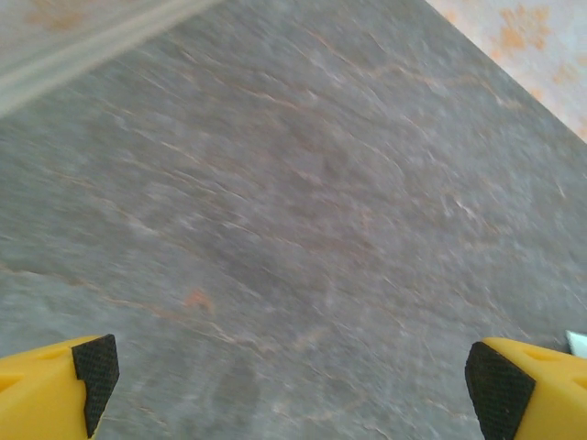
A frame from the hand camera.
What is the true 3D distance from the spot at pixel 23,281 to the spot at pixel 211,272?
103 mm
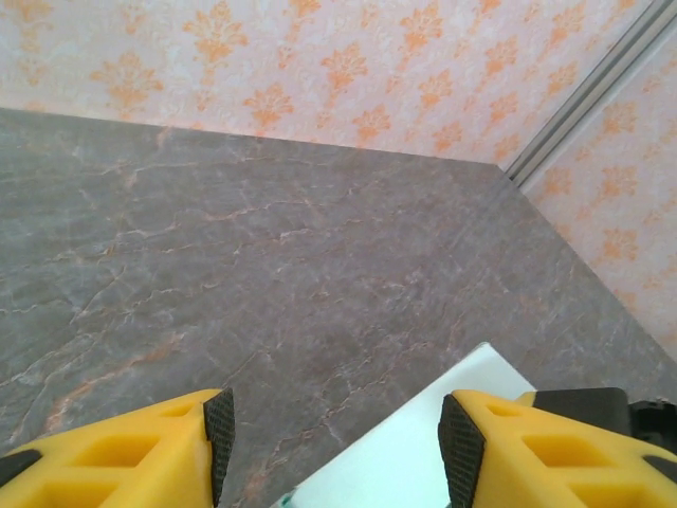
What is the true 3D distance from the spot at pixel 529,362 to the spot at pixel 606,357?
133 mm
